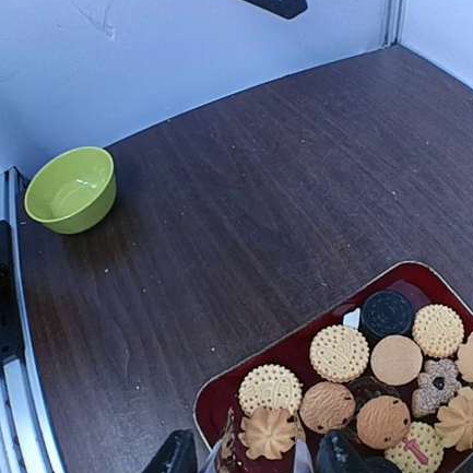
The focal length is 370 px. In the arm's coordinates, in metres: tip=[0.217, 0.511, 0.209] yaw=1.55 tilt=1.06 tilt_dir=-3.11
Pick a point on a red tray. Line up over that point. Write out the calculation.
Red tray: at (413, 279)
Where the gripper would land: (279, 471)
Error right in the picture: about 0.129 m
Error up in the picture: about 0.152 m
Picture right, in the arm's axes = (cos(yaw), sin(yaw)) = (cos(1.55), sin(1.55)) = (0.021, 1.000)
Picture up, in the arm's axes = (-sin(yaw), cos(yaw)) = (-1.000, 0.021)
Move = error right * picture right + error up * picture up = 0.129 * (0.021, 1.000) + 0.152 * (-1.000, 0.021) = (-0.149, 0.132) m
Target = tip + move = (0.217, 0.511) + (-0.149, 0.132) = (0.068, 0.643) m
Distance to move = sqrt((-0.149)^2 + 0.132^2) = 0.199 m
Lined up already (within 0.02 m)? 0.199 >= 0.02, so no
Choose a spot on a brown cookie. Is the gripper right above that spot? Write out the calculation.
Brown cookie: at (383, 415)
Where the gripper would land: (279, 471)
Error right in the picture: about 0.080 m
Error up in the picture: about 0.035 m
Picture right, in the arm's axes = (cos(yaw), sin(yaw)) = (cos(1.55), sin(1.55)) = (0.021, 1.000)
Picture up, in the arm's axes = (-sin(yaw), cos(yaw)) = (-1.000, 0.021)
Move = error right * picture right + error up * picture up = 0.080 * (0.021, 1.000) + 0.035 * (-1.000, 0.021) = (-0.033, 0.081) m
Target = tip + move = (0.217, 0.511) + (-0.033, 0.081) = (0.184, 0.592) m
Distance to move = sqrt((-0.033)^2 + 0.081^2) = 0.087 m
Lined up (within 0.02 m)? 0.087 >= 0.02, so no
